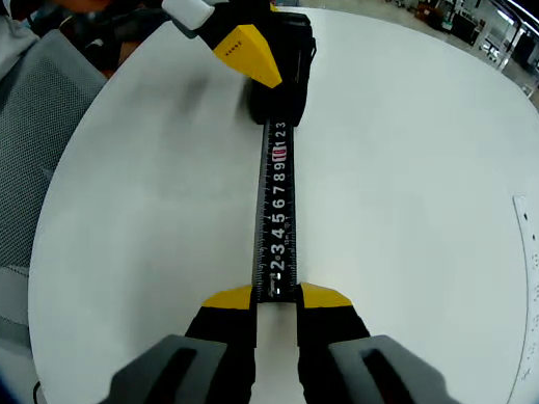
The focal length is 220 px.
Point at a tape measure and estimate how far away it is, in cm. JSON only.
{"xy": [274, 280], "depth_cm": 11.3}
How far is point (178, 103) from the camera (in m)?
0.205
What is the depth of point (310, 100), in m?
0.207
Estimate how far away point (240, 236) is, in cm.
14.2
